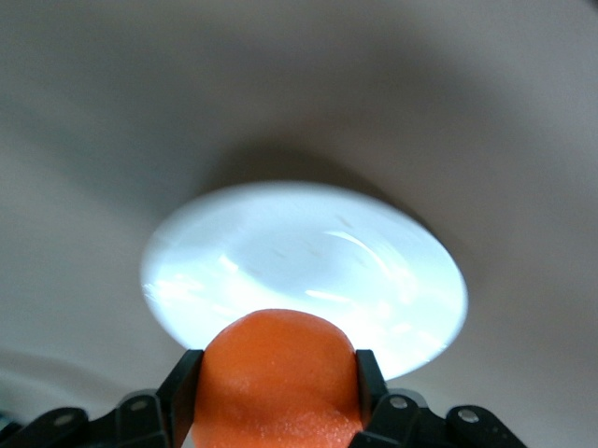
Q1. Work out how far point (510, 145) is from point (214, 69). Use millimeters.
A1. Going straight from point (510, 145) to point (214, 69) covers 170 millimeters.

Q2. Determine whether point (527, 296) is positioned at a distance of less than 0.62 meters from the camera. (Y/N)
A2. Y

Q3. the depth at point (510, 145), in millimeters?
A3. The camera is separated from point (510, 145) by 205 millimeters.

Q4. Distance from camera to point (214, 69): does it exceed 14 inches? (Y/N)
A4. N

